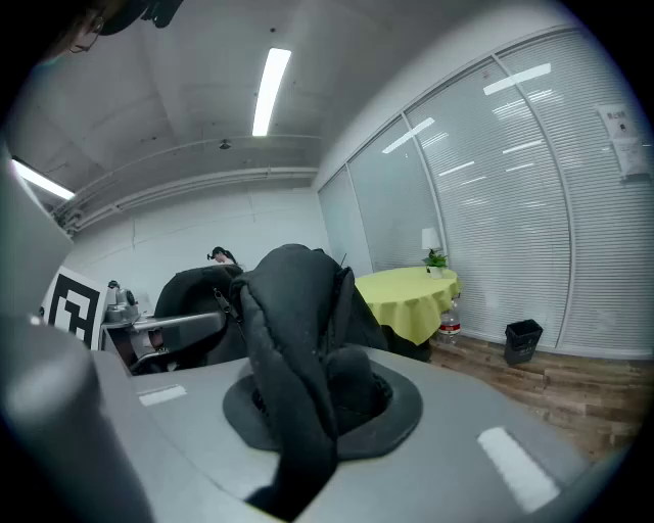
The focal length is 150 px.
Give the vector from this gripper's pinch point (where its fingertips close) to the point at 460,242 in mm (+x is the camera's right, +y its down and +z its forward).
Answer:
(1226, -238, 1046)

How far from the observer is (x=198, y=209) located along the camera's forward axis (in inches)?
94.64

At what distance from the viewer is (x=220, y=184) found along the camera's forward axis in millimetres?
2231

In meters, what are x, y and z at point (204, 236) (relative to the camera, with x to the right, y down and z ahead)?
(-2.304, -0.497, 2.449)

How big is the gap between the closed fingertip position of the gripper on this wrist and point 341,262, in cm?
287.1

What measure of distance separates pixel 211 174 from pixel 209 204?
2.467 feet

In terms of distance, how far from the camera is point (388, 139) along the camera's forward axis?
145.5 cm

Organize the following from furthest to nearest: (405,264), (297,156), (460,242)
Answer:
(297,156), (405,264), (460,242)

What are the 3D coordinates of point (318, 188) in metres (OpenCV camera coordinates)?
(-0.187, -1.568, 3.066)

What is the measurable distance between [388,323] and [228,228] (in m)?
3.051

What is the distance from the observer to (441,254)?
1.322 m

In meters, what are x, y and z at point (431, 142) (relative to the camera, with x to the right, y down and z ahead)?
(0.997, -1.150, 1.083)

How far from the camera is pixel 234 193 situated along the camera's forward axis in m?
2.691

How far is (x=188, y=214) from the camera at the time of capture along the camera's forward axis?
2.324 meters

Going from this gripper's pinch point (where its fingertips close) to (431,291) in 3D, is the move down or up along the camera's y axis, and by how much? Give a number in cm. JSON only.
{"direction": "down", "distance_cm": 12.3}

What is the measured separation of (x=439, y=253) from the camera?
4.397ft

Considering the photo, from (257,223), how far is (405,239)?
2624mm

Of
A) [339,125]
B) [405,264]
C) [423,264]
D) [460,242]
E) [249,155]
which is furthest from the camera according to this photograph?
[249,155]

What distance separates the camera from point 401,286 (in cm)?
110.2

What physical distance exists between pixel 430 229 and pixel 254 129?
2347mm

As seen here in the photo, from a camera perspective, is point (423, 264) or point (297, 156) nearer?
point (423, 264)

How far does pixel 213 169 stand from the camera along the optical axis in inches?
88.88

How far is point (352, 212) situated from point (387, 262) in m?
0.966

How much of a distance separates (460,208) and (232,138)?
9.531 ft

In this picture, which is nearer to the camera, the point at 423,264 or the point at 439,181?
the point at 439,181

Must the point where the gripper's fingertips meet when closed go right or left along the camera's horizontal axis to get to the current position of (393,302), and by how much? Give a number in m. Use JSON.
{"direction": "right", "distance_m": 0.401}

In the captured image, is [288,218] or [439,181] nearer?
[439,181]
